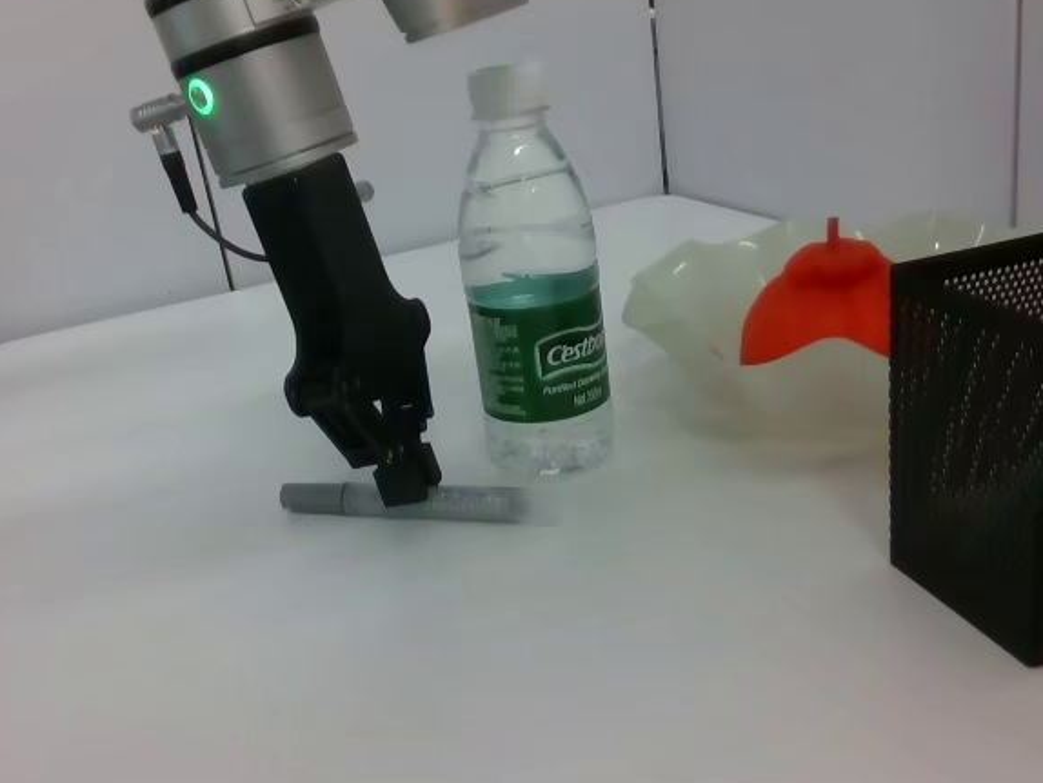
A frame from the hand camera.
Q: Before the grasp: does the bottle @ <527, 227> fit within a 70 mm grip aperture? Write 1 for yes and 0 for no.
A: 1
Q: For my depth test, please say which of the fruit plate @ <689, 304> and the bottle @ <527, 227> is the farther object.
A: fruit plate
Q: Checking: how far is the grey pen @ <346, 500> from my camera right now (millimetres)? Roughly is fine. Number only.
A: 494
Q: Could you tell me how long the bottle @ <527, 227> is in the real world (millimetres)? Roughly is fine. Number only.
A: 177
